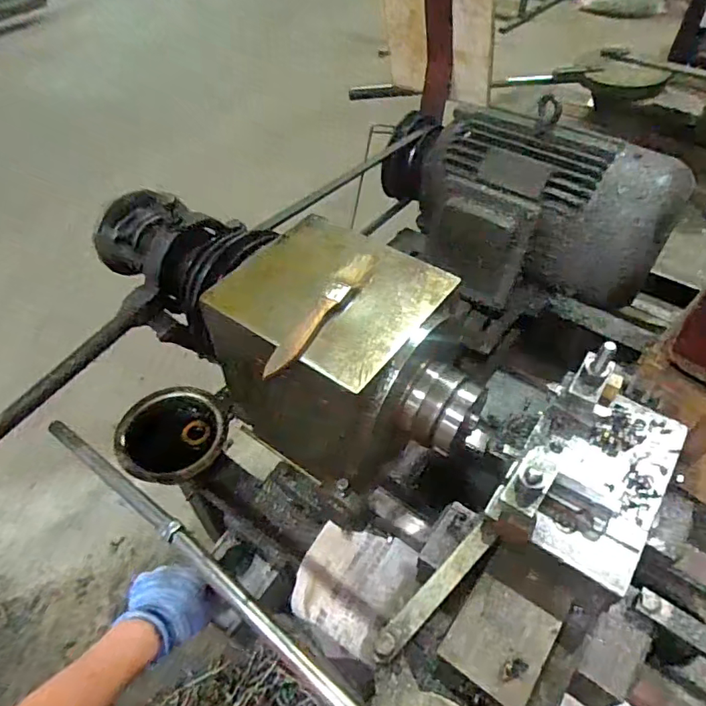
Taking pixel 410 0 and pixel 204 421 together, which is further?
pixel 410 0

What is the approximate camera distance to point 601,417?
462mm

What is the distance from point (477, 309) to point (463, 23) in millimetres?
448

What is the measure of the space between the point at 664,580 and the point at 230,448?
47.9 centimetres

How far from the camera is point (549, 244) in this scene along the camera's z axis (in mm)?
625

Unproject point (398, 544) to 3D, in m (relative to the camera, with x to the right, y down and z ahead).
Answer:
(0.049, 0.207, 0.568)

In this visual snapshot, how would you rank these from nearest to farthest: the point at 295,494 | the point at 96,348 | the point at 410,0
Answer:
the point at 96,348 → the point at 295,494 → the point at 410,0

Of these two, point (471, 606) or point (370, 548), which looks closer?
point (471, 606)

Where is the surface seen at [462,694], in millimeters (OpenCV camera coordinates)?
(81, 254, 390)

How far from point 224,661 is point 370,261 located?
42.12 inches

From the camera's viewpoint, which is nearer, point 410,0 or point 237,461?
point 237,461

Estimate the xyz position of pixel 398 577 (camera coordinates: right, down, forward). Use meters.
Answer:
(0.049, 0.239, 0.558)

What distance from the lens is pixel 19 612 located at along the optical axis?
1222 mm

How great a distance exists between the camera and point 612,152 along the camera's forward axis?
23.64 inches

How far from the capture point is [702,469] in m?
0.58

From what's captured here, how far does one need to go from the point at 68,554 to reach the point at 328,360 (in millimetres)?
1284

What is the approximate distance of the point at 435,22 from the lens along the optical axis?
0.80 m

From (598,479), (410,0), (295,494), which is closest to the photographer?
(598,479)

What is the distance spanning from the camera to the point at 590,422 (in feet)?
1.52

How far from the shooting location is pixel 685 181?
1.945 ft

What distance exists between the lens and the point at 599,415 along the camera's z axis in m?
0.46

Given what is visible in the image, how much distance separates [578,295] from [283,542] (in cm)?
47.3

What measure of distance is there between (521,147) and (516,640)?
0.53m
